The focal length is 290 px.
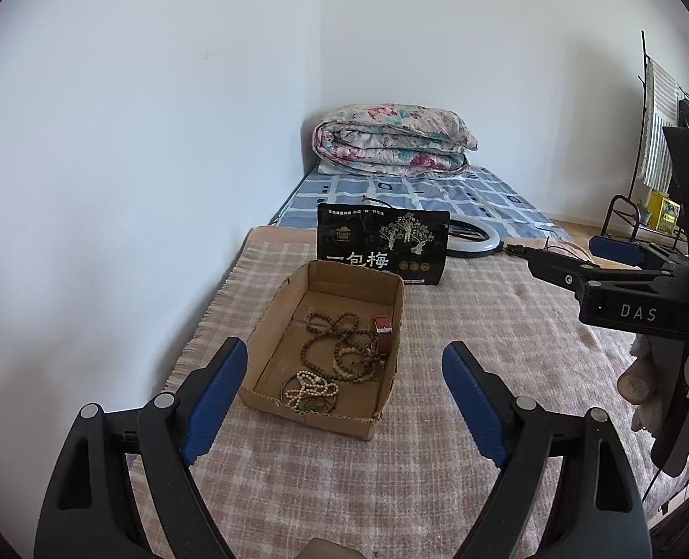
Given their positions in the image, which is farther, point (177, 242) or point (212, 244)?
point (212, 244)

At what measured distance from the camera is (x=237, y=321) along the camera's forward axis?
44.0 centimetres

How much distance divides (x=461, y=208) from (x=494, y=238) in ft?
1.058

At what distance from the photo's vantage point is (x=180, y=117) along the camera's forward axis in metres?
0.331

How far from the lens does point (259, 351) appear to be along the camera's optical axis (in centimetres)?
34.8

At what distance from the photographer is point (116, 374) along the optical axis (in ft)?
0.823

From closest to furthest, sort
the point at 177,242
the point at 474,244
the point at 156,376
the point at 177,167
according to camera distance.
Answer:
the point at 156,376, the point at 177,167, the point at 177,242, the point at 474,244

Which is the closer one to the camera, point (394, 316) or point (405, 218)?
point (394, 316)

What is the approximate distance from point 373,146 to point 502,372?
1.061 metres

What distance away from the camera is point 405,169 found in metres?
1.190

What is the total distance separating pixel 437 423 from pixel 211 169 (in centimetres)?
53.6

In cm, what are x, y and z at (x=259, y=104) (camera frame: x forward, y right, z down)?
(62.2, -21.9, -44.9)

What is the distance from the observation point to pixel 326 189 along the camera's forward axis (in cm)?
105.6

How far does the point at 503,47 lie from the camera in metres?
1.104

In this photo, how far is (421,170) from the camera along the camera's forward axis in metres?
1.188

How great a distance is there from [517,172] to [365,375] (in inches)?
72.22

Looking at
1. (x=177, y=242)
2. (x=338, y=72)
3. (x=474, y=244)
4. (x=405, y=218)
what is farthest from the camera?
(x=338, y=72)

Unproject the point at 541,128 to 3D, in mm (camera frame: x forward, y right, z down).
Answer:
(1360, 1293, -962)

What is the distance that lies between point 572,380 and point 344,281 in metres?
0.416

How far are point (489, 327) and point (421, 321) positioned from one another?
119 millimetres

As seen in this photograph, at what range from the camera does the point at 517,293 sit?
504mm

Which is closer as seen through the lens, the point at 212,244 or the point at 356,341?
the point at 356,341

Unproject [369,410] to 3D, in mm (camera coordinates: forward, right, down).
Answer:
(317, 30, 156)
